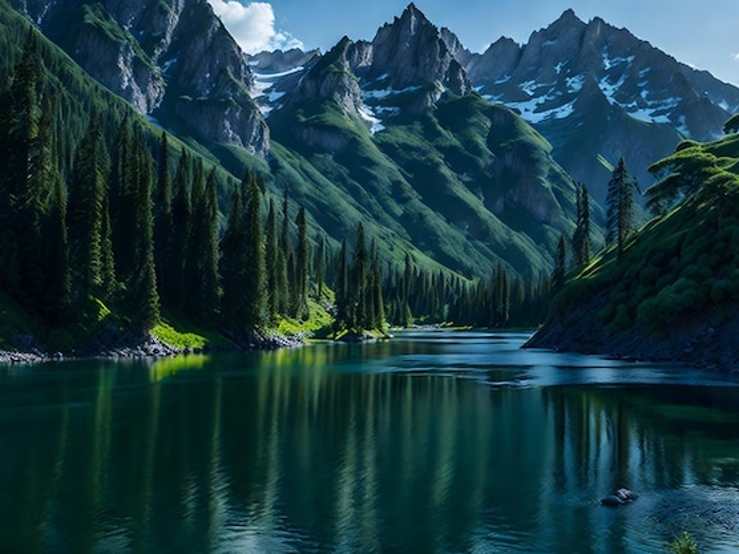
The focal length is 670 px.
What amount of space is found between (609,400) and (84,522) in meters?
43.9

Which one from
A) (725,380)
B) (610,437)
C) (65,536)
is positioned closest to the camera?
(65,536)

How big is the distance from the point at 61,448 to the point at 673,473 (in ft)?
107

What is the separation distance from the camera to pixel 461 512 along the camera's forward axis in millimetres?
27038

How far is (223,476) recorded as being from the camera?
104 feet

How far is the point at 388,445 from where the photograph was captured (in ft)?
129

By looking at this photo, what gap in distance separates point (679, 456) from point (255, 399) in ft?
110

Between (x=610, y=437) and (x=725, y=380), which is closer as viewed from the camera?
(x=610, y=437)

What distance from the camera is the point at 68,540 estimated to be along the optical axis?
2296 centimetres

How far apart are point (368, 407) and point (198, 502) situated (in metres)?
26.9

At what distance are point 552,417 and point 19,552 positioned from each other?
36615mm

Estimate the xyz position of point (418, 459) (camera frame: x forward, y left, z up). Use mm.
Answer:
(35899, -2611, -9808)

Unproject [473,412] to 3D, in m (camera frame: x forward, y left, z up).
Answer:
(50.83, -7.95, -10.34)

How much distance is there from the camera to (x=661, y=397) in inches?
2262

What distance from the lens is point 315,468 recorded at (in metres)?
33.6

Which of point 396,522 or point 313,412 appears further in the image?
point 313,412

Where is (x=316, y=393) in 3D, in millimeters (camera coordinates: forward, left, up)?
(61039, 4803, -10713)

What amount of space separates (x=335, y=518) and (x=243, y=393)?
35309 millimetres

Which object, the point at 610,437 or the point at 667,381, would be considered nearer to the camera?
the point at 610,437

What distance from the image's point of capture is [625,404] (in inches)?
2124

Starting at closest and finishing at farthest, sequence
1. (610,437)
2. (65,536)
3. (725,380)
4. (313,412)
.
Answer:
1. (65,536)
2. (610,437)
3. (313,412)
4. (725,380)

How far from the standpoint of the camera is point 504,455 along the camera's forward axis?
37.2m

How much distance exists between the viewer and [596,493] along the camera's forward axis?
97.8ft
